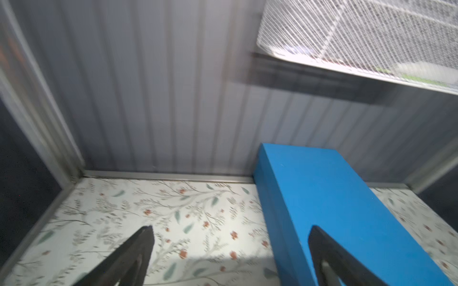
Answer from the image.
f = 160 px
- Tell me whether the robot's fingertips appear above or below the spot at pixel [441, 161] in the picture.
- The robot's fingertips appear below the spot at pixel [441, 161] in the picture.
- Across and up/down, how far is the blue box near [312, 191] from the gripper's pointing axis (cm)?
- Move the gripper 18.9 centimeters right and 16.6 centimeters down.
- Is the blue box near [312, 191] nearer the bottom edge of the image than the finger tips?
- No.
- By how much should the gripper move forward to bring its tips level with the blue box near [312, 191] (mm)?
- Roughly 214 millimeters.
